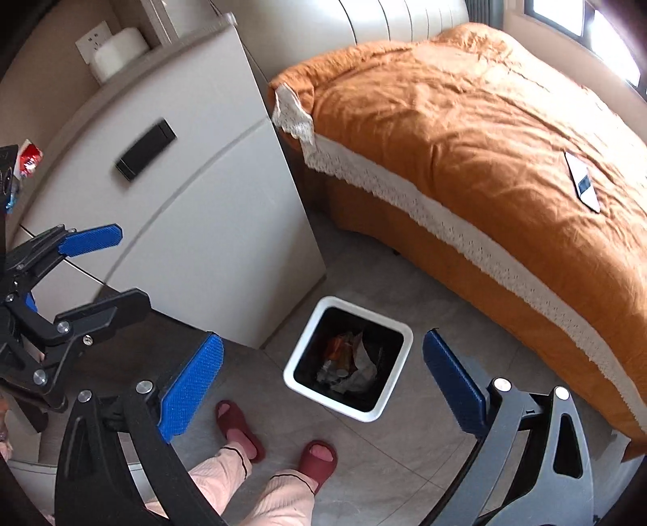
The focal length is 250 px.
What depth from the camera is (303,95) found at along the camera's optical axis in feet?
1.48

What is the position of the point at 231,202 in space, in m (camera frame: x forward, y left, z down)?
(0.348, 0.137, -0.095)

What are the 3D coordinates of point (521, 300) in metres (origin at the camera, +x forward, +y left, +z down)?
(0.414, -0.439, 0.078)

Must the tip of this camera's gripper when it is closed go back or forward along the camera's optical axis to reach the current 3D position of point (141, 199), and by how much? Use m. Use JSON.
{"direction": "forward", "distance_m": 0.099}

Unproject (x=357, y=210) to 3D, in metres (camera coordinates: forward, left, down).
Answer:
(0.661, -0.094, -0.151)

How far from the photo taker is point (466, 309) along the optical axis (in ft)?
2.33

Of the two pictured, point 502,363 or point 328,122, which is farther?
point 502,363

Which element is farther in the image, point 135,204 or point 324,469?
point 324,469

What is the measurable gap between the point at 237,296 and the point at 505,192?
1.791 ft

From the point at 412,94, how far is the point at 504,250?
1.256 ft

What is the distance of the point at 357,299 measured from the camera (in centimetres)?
80.0

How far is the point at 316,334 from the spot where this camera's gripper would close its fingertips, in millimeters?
412

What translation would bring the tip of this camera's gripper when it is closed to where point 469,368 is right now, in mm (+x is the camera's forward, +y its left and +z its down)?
(-57, -52, 1)

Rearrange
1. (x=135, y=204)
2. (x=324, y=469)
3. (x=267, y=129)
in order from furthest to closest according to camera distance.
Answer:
(x=324, y=469) → (x=267, y=129) → (x=135, y=204)

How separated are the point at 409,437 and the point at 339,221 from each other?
0.72m

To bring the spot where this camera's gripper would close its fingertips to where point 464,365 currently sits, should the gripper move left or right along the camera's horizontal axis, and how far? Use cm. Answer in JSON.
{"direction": "right", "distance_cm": 5.0}

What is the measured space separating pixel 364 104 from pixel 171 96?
1.282 feet

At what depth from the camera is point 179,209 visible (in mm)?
281

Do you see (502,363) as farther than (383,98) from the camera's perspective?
Yes

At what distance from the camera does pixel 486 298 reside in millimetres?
536

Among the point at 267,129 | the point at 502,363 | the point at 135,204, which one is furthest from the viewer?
the point at 502,363

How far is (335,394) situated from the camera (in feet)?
2.00

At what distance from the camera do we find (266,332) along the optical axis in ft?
2.25

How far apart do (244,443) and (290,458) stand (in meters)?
0.15

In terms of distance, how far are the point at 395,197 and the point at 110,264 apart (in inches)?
20.14

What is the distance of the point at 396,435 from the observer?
1.927 ft

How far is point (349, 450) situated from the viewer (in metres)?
0.59
